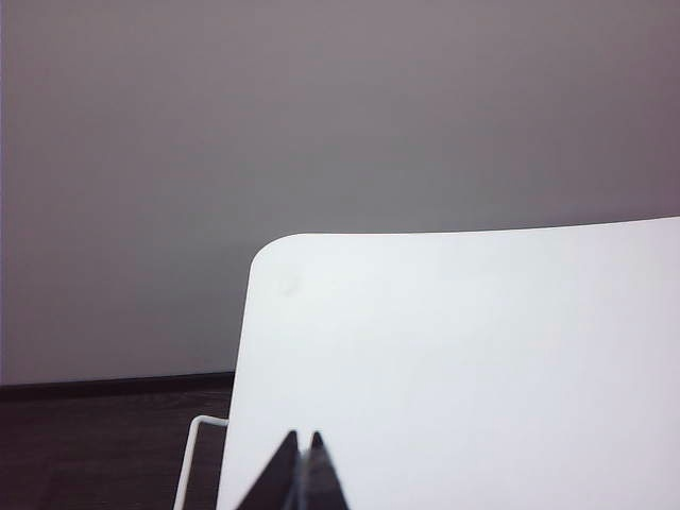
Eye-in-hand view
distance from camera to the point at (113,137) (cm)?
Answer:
I'd estimate 76.5cm.
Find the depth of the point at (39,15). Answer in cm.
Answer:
The depth is 65.0cm.
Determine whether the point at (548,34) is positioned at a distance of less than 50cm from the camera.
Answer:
no
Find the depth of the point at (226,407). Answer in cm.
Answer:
About 116.9cm from the camera.
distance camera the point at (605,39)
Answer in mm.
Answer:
Roughly 696mm.
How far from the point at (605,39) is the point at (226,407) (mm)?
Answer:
Around 1059mm.
